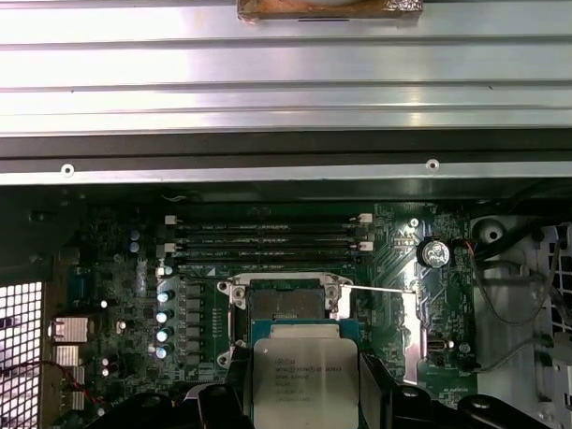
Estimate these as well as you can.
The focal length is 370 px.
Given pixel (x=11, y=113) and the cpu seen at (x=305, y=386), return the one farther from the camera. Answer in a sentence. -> Of the two, pixel (x=11, y=113) and the cpu seen at (x=305, y=386), the farther is pixel (x=11, y=113).
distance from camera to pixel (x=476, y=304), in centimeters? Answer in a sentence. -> The camera sees pixel (x=476, y=304) at a depth of 29 cm.
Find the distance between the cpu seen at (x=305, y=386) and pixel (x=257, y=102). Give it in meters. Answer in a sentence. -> The cpu seen at (x=305, y=386) and pixel (x=257, y=102) are 0.24 m apart.
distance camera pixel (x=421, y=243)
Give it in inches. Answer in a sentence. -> Along the camera's viewing axis, pixel (x=421, y=243) is 11 in out.
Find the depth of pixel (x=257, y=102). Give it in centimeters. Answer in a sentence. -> In camera coordinates, pixel (x=257, y=102) has a depth of 31 cm.
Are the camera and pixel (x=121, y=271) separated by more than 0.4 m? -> No
